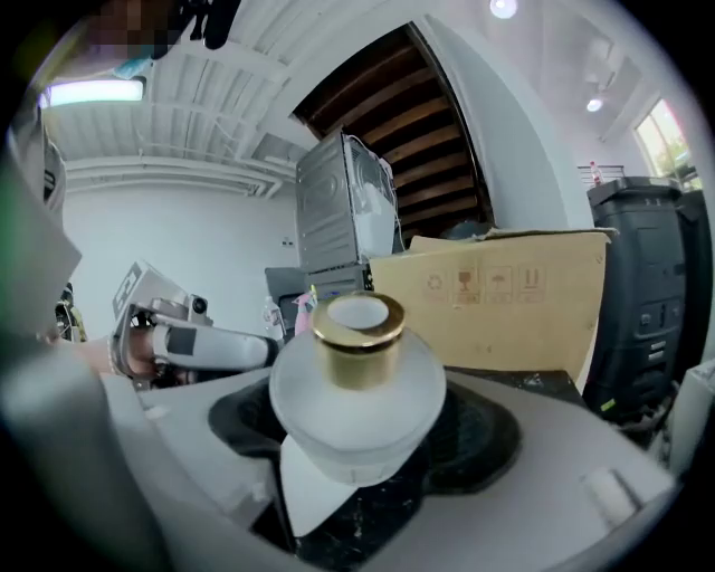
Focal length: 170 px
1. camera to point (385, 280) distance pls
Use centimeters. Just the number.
42.0
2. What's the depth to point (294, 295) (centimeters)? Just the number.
233.9
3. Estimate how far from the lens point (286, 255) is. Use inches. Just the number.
100.4
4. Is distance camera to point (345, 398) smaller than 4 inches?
yes
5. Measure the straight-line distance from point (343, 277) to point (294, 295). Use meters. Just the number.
1.677
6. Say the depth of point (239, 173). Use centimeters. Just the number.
166.6
